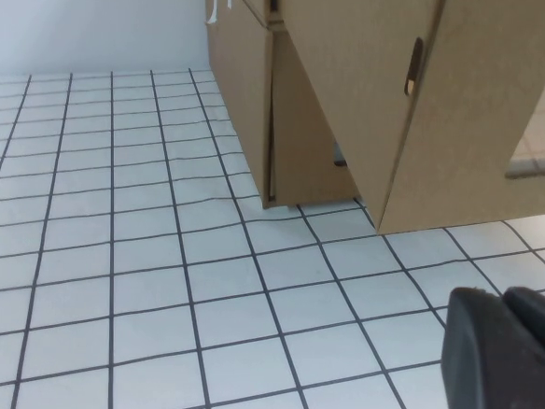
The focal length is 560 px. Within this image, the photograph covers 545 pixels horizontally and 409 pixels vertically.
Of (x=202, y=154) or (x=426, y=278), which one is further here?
(x=202, y=154)

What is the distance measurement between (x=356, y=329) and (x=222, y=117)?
0.324m

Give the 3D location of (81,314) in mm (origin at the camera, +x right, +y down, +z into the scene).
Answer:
(-114, 66, 339)

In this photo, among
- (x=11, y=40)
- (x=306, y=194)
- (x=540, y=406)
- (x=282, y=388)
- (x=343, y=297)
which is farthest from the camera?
(x=11, y=40)

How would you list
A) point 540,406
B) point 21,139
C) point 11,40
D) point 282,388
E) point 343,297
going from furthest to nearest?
1. point 11,40
2. point 21,139
3. point 343,297
4. point 282,388
5. point 540,406

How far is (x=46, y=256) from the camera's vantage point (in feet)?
1.270

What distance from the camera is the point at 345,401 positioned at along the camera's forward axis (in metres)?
0.288

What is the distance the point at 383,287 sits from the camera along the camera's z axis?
14.32 inches

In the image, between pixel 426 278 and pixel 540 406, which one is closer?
pixel 540 406

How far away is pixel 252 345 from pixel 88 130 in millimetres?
331

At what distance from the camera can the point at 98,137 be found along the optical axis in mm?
546

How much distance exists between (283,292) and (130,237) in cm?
12.4

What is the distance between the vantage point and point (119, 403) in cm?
28.5

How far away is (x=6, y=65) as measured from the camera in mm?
676

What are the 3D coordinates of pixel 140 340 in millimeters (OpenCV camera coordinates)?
(-75, 77, 322)

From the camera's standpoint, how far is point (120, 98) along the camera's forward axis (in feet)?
2.072

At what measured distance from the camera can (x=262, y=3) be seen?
349 millimetres

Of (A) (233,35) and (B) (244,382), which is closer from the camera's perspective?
(B) (244,382)

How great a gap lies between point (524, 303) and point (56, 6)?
0.665 meters

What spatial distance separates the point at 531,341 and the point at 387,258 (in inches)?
11.81

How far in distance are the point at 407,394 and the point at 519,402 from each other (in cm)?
23.2

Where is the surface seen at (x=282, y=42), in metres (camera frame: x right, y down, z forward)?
(0.006, -0.103, 0.363)

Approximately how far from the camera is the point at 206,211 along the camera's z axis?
437mm
